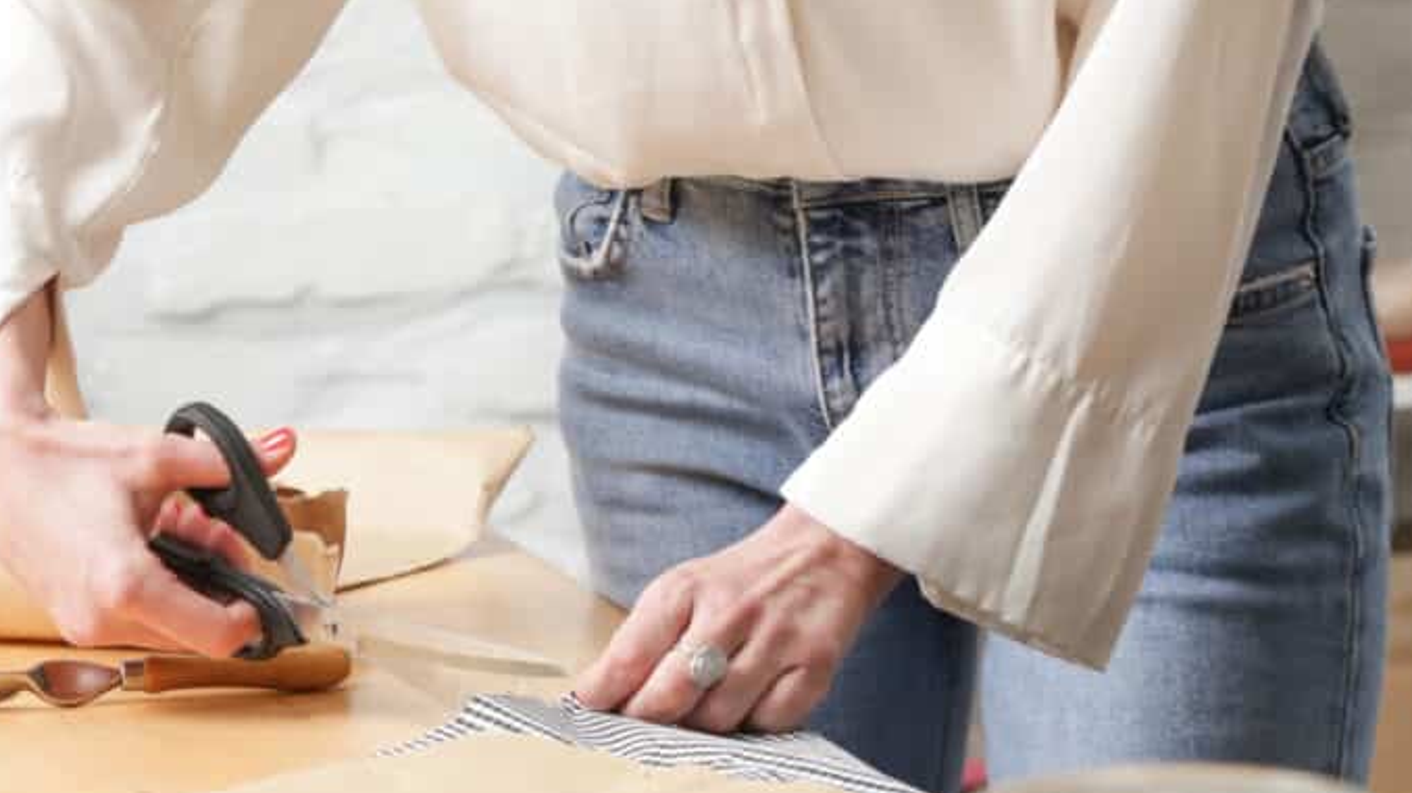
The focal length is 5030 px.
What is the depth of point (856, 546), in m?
1.978
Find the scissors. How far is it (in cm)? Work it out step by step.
Pixel: (296, 590)
Opposite edges: (165, 427), (557, 675)
Span in pixels = √((557 − 165)² + (675 − 427)²) = 464 px
Actual span ≈ 18.9 cm
Distance from the camera = focal length × actual span / span in pixels = 5030 × 18.9 / 464 = 204.9 cm
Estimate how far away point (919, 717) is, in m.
2.216
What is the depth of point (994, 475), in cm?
196.5
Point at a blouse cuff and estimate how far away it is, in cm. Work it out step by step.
Pixel: (1002, 490)
Opposite edges: (850, 417), (1152, 554)
Span in pixels = √((1152 − 850)² + (554 − 417)²) = 332 px
Actual span ≈ 13.0 cm
Distance from the camera = focal length × actual span / span in pixels = 5030 × 13.0 / 332 = 197.0 cm
